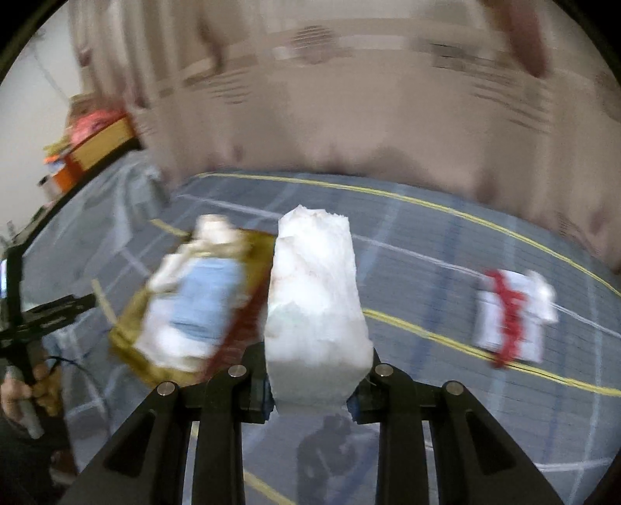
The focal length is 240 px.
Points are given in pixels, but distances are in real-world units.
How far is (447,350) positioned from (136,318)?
1.324 feet

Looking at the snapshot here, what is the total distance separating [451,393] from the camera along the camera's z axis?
0.061m

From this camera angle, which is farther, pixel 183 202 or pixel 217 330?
pixel 183 202

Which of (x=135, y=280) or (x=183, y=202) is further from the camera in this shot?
(x=183, y=202)

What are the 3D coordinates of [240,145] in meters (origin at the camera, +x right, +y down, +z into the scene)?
(-0.175, -0.299, 0.538)

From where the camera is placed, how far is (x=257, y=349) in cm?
9.4

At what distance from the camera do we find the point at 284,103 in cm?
38.3

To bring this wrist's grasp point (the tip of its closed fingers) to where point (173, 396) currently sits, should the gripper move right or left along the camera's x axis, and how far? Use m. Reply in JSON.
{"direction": "left", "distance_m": 0.046}

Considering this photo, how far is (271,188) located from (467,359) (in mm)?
456

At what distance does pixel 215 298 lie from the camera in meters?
0.223

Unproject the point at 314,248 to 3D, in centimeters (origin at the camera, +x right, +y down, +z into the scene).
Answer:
(0.2, -0.5, 8.3)

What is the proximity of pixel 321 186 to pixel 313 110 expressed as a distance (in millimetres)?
150

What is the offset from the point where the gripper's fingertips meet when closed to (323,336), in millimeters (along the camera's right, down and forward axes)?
(3, -15, -60)

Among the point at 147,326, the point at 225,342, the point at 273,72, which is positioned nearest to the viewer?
the point at 225,342

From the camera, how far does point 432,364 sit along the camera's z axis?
203 mm

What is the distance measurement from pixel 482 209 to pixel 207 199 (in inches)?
22.40

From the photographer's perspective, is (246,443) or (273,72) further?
(273,72)

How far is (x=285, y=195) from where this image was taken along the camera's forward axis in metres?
0.455

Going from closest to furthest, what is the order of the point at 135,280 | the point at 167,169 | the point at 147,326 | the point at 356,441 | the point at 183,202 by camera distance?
the point at 356,441 → the point at 147,326 → the point at 135,280 → the point at 183,202 → the point at 167,169

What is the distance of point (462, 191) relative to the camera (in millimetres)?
343

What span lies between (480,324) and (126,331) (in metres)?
0.459

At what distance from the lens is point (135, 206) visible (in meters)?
0.758

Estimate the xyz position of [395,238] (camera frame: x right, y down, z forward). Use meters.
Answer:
(0.124, -0.036, 0.329)

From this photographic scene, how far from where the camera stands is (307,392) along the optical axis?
0.072 meters

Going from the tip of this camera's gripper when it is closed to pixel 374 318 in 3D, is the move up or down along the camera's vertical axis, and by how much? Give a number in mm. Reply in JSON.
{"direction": "down", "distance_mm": 24}

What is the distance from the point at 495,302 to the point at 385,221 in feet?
0.671

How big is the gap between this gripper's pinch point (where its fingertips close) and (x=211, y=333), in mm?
124
